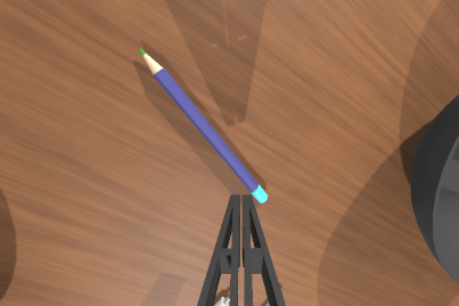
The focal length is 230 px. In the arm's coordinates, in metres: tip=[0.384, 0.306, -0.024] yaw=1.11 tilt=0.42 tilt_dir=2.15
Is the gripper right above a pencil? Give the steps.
Pencil: pixel (204, 127)
Where the gripper would land: (228, 174)
Gap right in the picture ≈ -0.016 m
Gap up in the picture ≈ 0.034 m
Picture right, in the arm's axes = (cos(yaw), sin(yaw)) = (cos(1.11), sin(1.11)) = (0.445, 0.896)
Picture up, in the arm's axes = (-sin(yaw), cos(yaw)) = (-0.896, 0.445)
Move = gap right · picture right + gap up · picture up = -0.016 · (0.445, 0.896) + 0.034 · (-0.896, 0.445) = (-0.038, 0.001) m
Target = tip + move = (0.384, 0.306) + (-0.038, 0.001) = (0.346, 0.307) m
Length of the move = √((-0.038)² + 0.001²) = 0.038 m
Lined up (within 0.02 m)? 0.038 ≥ 0.02, so no
